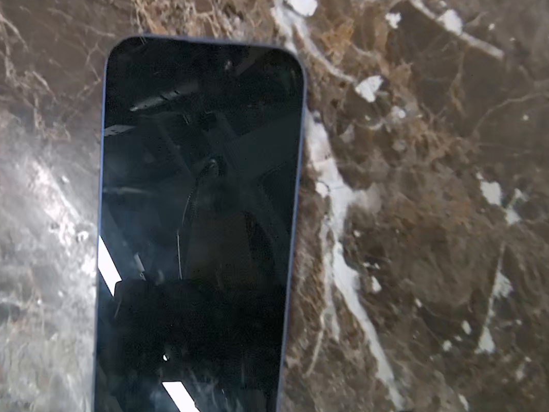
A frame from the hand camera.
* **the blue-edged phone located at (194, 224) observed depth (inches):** 5.0
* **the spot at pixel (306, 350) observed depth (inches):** 5.4
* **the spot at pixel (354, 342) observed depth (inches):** 5.6
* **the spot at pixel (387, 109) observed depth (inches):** 5.7
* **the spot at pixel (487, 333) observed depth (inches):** 6.0
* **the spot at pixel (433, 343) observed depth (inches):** 5.8
